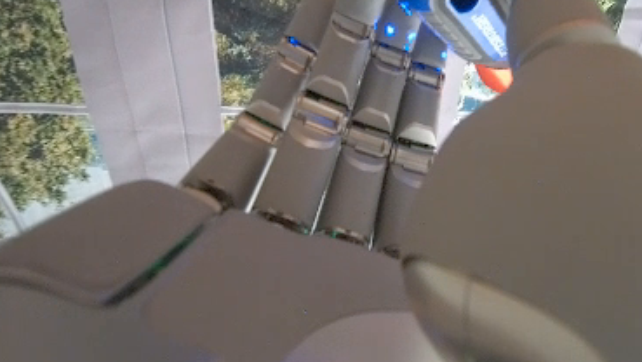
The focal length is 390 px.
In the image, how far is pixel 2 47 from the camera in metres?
0.502

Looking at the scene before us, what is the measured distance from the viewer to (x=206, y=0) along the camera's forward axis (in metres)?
0.470

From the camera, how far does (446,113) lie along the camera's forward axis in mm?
556

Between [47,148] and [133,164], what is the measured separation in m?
0.094

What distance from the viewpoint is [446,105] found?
21.58 inches

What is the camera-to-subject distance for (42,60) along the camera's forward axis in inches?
20.02

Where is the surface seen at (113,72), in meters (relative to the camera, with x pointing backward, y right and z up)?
(-0.516, -0.241, 0.124)

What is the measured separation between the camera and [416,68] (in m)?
0.123

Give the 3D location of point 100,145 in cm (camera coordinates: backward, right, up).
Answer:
(-57.2, -27.8, 4.7)

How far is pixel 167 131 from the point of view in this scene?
0.564 meters

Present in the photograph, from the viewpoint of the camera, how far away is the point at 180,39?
495mm

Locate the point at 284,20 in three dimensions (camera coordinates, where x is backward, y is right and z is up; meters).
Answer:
(-0.479, -0.041, 0.184)

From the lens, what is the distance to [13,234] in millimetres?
649

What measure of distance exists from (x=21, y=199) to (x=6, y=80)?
0.535ft
